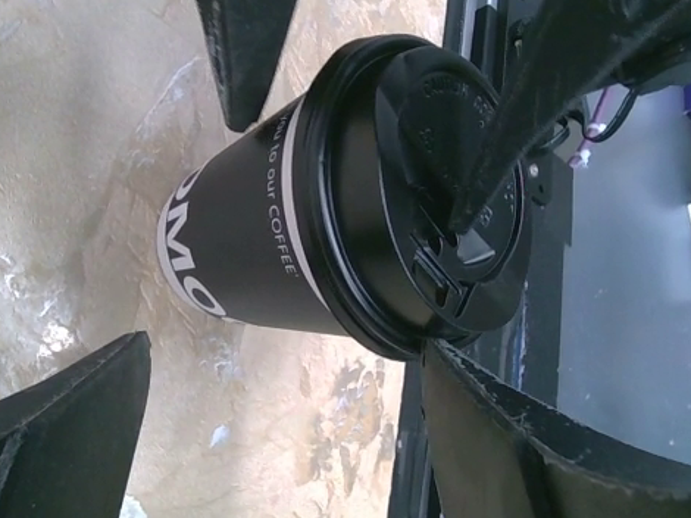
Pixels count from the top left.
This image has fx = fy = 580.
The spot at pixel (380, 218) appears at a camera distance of 0.132 metres.
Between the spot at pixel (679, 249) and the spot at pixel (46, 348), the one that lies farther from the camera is the spot at pixel (679, 249).
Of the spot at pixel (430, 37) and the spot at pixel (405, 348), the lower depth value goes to the spot at pixel (405, 348).
